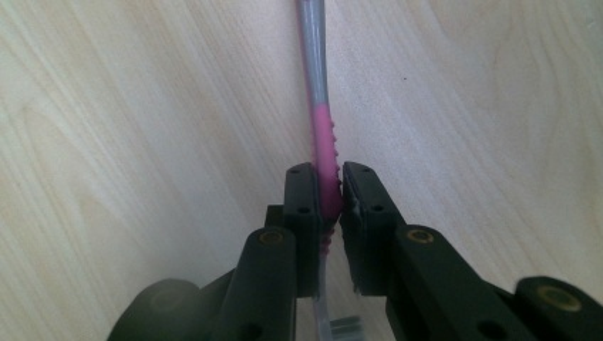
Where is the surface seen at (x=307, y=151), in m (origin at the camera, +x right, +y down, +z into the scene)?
(0.003, -0.007, 0.119)

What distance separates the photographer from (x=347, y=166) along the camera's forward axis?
0.326 feet

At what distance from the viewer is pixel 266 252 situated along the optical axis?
0.219 feet

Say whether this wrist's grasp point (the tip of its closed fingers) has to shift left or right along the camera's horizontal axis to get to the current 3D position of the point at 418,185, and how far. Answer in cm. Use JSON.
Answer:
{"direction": "right", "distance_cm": 3.9}

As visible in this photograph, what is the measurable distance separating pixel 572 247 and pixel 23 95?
0.768 feet

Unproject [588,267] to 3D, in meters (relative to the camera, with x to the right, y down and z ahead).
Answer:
(0.119, 0.041, 0.128)

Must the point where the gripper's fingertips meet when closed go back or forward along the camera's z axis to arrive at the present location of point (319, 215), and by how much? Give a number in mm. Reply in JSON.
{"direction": "back", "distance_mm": 33}

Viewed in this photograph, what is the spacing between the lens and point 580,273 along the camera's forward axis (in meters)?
0.13

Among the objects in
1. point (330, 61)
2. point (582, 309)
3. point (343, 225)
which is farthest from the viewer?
point (330, 61)

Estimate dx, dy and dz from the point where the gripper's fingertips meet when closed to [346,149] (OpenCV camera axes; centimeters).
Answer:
(0.8, -1.4, 0.5)

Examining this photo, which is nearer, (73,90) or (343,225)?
(343,225)

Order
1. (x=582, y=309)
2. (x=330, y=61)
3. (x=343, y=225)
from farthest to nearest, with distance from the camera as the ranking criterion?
(x=330, y=61)
(x=343, y=225)
(x=582, y=309)

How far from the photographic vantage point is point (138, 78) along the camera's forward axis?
4.86 inches

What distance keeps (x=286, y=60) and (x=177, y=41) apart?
44 mm

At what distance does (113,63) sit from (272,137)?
70 mm

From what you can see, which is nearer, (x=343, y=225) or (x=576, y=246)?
(x=343, y=225)

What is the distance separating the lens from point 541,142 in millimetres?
123

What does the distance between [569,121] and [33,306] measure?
0.24 meters

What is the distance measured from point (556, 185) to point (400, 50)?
8.4 cm

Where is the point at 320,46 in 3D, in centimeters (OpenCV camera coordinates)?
(0.7, -4.7, 11.7)

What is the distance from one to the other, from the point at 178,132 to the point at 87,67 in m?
0.04

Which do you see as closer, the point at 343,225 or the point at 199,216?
the point at 343,225

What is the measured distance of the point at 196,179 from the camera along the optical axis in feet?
0.42

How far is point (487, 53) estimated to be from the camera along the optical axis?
119 mm

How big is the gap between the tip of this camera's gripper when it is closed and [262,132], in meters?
0.04

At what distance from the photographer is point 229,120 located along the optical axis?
124 mm

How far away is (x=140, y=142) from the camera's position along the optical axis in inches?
4.96
